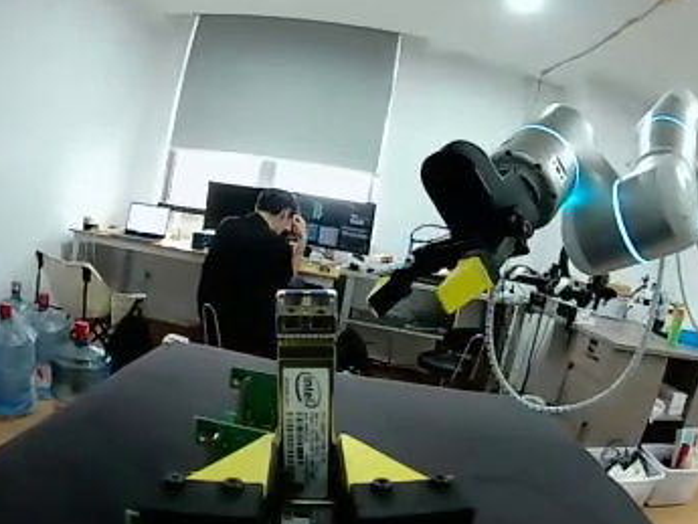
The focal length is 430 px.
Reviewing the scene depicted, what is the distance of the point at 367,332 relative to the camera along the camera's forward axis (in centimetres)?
281.2

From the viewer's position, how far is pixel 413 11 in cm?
253.6

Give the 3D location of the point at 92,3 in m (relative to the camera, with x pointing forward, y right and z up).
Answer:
(1.951, -1.557, 1.671)

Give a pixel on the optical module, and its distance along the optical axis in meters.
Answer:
(304, 369), 0.116 meters

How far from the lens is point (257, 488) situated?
8.2cm

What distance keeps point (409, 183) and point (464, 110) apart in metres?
0.722

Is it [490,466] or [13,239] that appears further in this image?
[13,239]

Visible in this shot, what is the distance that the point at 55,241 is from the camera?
216.3 centimetres

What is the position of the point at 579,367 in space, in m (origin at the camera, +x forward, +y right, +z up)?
(1.875, 1.174, -0.511)

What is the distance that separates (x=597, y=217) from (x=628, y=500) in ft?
1.139

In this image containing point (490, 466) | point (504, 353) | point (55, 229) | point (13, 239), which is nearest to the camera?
point (490, 466)

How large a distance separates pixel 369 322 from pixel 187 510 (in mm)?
2758

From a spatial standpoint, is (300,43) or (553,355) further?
(300,43)

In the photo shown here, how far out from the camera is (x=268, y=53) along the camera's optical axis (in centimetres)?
297.8

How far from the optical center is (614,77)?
8.552 ft

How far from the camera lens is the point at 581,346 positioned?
1.897m

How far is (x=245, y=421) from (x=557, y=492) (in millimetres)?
388

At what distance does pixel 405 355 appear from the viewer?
2.817 metres
